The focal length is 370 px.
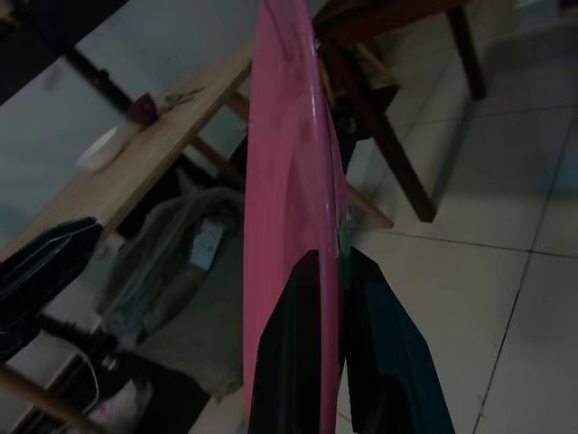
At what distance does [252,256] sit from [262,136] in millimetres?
76

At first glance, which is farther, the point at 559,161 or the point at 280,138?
the point at 559,161

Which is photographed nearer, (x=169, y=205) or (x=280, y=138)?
(x=280, y=138)

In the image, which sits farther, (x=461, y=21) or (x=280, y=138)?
(x=461, y=21)

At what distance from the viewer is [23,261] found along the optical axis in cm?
21.4

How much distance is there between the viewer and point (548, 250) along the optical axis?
0.861 m

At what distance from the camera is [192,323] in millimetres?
943

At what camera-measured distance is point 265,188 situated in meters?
0.203

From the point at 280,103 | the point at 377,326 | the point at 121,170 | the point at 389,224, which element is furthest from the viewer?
the point at 389,224

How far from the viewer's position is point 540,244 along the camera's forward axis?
2.882 ft

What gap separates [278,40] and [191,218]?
0.846 m

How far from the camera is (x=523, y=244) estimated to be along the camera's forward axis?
2.956 ft

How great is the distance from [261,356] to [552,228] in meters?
1.049

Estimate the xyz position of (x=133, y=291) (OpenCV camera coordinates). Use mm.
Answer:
(-377, 199, 896)

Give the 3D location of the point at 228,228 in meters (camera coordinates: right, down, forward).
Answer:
(-0.156, 0.047, 0.975)

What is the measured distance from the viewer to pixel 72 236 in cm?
23.0

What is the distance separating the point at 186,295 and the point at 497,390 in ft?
2.365

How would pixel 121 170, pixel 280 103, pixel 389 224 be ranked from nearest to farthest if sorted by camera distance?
1. pixel 280 103
2. pixel 121 170
3. pixel 389 224

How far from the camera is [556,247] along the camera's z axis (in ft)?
2.799

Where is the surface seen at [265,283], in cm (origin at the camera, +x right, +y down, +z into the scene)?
(-1.2, 4.1, 20.6)

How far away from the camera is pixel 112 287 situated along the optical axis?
94.2 centimetres

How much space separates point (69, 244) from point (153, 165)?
0.528m

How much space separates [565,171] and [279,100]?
109.3 centimetres
